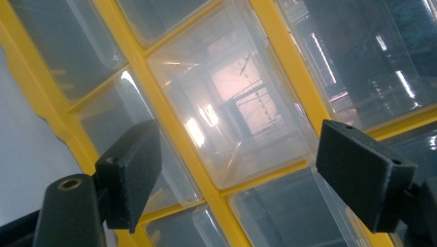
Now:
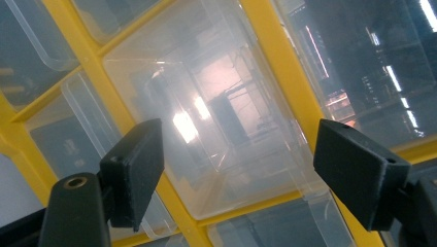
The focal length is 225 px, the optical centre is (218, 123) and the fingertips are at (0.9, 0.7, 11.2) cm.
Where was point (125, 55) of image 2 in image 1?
[163, 56]
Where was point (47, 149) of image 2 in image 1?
[94, 135]
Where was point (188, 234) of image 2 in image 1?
[212, 202]
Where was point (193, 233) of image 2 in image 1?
[216, 201]
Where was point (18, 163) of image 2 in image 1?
[71, 145]
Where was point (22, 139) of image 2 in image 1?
[75, 126]
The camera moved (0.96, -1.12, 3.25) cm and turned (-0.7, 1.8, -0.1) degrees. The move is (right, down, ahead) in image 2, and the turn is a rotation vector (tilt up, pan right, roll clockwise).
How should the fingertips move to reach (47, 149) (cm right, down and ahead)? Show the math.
Match in image 1: (94, 135)
Lens distortion: small
Corrected for the turn = (94, 135) rotated by (0.7, -1.8, 0.1) degrees = (85, 132)
Disparity in x = 85 − 47 = 38 px
Pixels from centre = 85 − 218 = -133 px
Depth = (focal length × move right − pixels from centre × move ahead) ÷ disparity = (225 × 0.96 − (-133) × 3.25) ÷ 38 = (216 − (-432.25)) ÷ 38 = 648.25 ÷ 38 = 17.1 cm
Right of the camera ≈ -13.1 cm
Down from the camera ≈ 2.1 cm
Offset = (right, down, depth) − fingertips = (-13.1, 2.1, 17.1) − (0.9, 0.7, 11.2) = (-14.0, 1.4, 5.9) cm
Is that point where the fingertips would close? no
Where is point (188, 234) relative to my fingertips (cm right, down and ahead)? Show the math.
Match in image 1: (212, 202)
Lens distortion: small
Corrected for the turn = (212, 202) rotated by (0.7, -1.8, 0.1) degrees = (205, 199)
Disparity in y = 199 − 234 = -35 px
Pixels from centre = 199 − 123 = 76 px
Depth = (focal length × move down − pixels from centre × move ahead) ÷ disparity = (225 × (-1.12) − 76 × 3.25) ÷ (-35) = (-252 − 247) ÷ (-35) = -499 ÷ (-35) = 14.3 cm
Right of the camera = (x − centre x) × depth ÷ focal length = (188 − 218) × 14.3 ÷ 225 = -1.9 cm
Down from the camera = (y − centre y) × depth ÷ focal length = (234 − 123) × 14.3 ÷ 225 = 7.1 cm
Offset = (right, down, depth) − fingertips = (-1.9, 7.1, 14.3) − (0.9, 0.7, 11.2) = (-2.8, 6.4, 3.1) cm
Is that point where the fingertips would close? no
